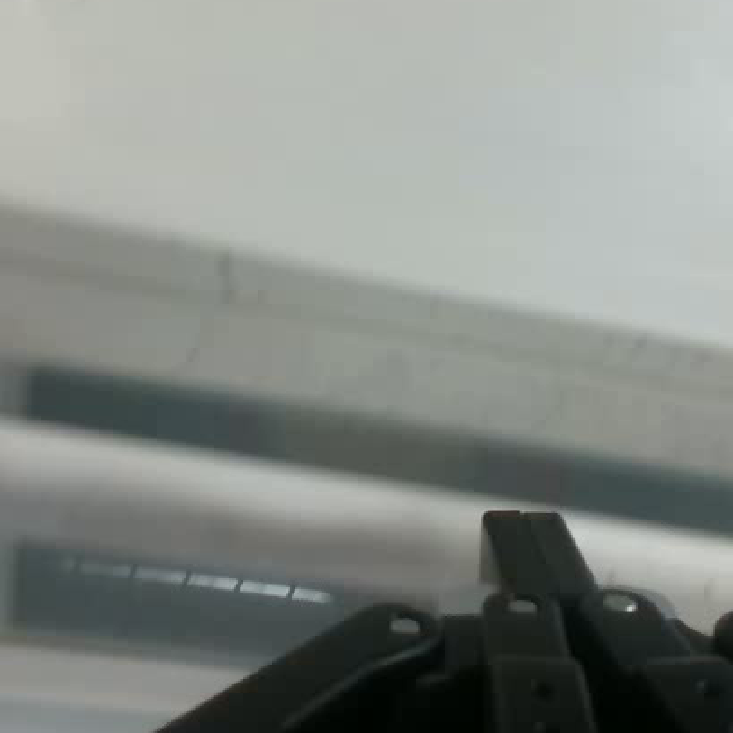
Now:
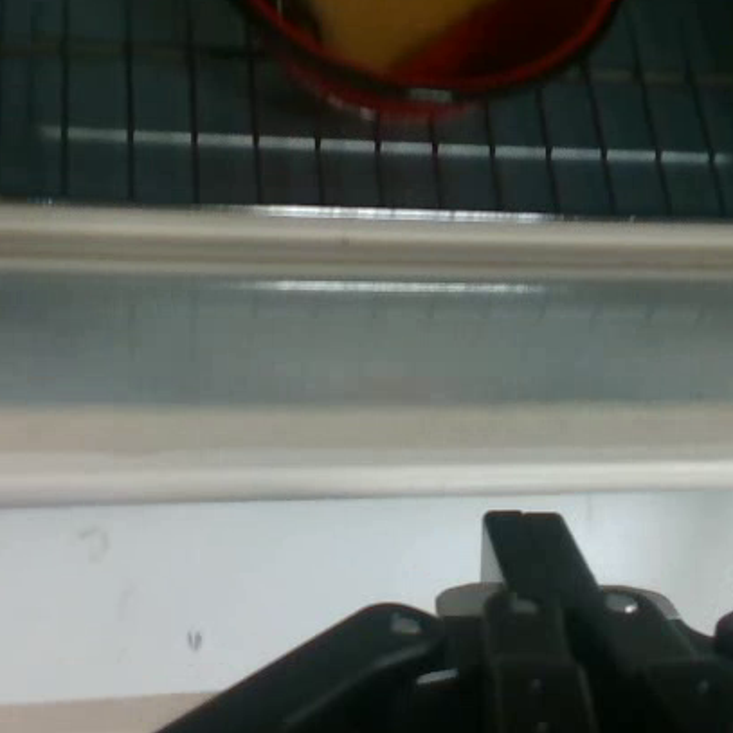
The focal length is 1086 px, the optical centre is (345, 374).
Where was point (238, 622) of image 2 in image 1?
out of view
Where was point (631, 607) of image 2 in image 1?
on the gripper
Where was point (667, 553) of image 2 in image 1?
out of view
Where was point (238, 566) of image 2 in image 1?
out of view
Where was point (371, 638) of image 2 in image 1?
on the gripper
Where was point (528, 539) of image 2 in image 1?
on the gripper
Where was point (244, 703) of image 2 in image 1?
on the gripper
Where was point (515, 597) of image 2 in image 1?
on the gripper
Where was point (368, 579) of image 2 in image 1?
out of view
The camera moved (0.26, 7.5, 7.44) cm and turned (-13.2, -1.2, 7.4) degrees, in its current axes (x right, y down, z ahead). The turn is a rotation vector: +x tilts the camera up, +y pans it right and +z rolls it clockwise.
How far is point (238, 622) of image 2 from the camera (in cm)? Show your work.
In image 1: out of view, so can't triangulate
Depth by eye ≈ 39.5 cm
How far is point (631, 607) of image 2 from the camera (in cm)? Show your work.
In image 1: it moves with the camera, so can't triangulate
Depth by eye ≈ 13.9 cm
